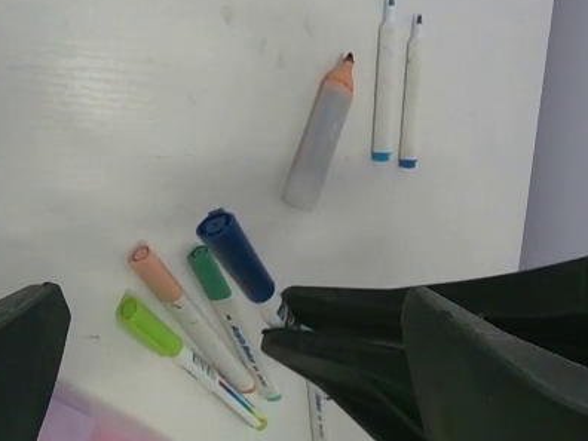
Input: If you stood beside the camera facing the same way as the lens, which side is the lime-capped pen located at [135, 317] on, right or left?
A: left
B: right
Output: A: left
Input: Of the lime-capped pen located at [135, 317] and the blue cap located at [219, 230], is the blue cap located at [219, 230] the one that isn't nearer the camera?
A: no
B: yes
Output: A: no
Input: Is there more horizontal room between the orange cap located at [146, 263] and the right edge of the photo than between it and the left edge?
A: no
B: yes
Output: B: yes
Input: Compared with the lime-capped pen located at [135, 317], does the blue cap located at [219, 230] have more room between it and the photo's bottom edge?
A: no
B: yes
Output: B: yes
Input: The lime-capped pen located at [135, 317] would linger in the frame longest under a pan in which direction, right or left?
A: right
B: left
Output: B: left
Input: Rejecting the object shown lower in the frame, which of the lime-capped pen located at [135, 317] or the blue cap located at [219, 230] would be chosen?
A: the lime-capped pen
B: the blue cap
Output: B: the blue cap
